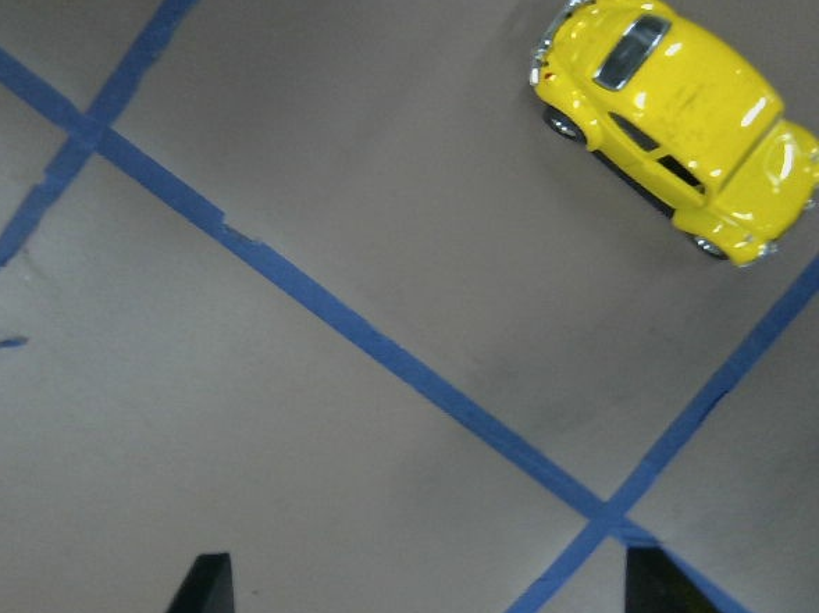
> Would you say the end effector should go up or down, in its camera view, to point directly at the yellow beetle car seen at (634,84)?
Up, in the image.
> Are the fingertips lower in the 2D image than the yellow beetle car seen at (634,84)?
Yes.
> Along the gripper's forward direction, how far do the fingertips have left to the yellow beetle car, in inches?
About 2 in, forward only.
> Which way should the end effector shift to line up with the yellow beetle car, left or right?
That's right.
